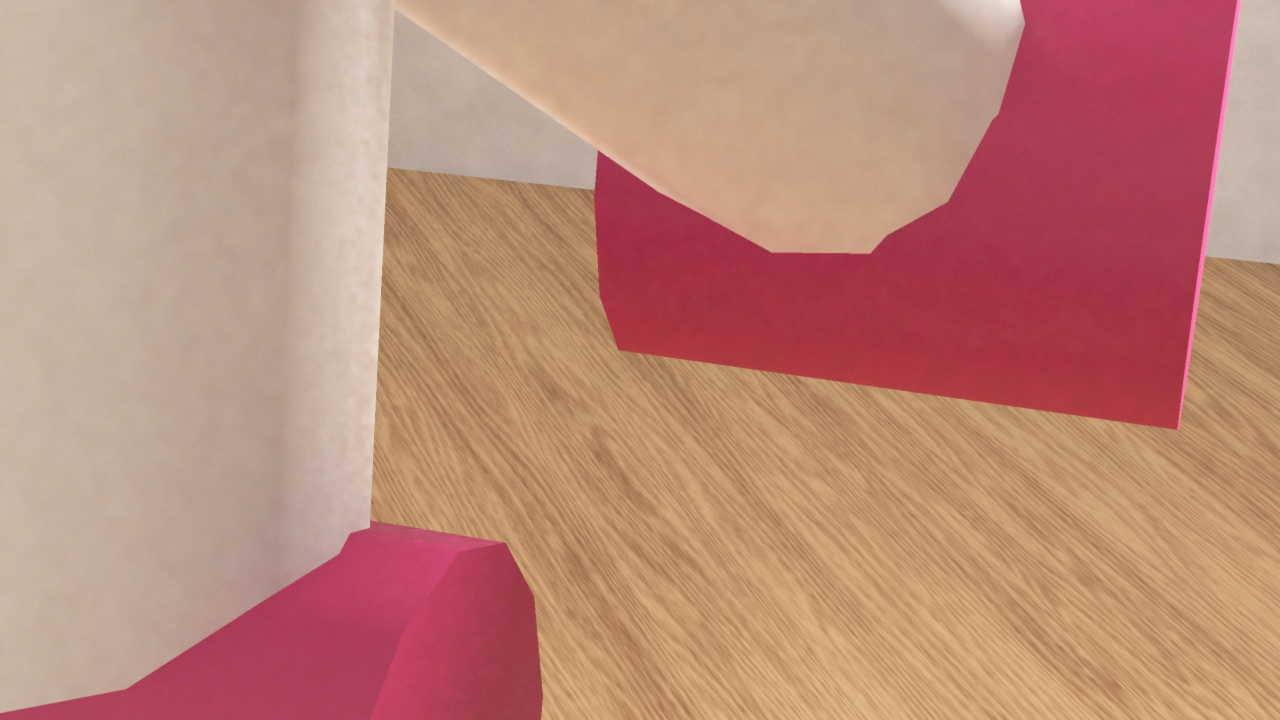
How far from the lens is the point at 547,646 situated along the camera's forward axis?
1.917 meters

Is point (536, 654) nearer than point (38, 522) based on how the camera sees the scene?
No

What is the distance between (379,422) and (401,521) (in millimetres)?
198

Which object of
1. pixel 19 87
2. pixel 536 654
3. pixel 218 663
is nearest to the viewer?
pixel 19 87

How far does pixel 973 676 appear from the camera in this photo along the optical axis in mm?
1893

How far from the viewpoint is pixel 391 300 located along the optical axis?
253.8cm

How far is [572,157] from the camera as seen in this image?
9.329 ft

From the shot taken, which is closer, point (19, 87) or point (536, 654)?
point (19, 87)

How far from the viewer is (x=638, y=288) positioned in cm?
43.5

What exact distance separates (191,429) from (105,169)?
0.116 ft

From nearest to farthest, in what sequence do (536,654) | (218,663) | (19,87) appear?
(19,87)
(218,663)
(536,654)

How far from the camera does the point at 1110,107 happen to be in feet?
1.315

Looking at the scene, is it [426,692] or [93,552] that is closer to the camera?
[93,552]

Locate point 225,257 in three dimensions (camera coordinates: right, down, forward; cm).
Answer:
(-5.2, -1.3, 29.6)

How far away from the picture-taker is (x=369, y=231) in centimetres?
32.1

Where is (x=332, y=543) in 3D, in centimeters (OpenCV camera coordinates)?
(-4.2, 2.5, 32.2)

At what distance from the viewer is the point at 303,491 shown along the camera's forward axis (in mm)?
314

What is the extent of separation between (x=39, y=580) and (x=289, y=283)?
0.049 m

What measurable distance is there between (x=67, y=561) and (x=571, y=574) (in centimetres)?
173.0

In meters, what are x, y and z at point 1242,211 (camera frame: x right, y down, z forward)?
(0.686, -0.169, 2.683)

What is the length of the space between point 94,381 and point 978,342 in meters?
0.182

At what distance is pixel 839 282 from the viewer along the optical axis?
0.422 m
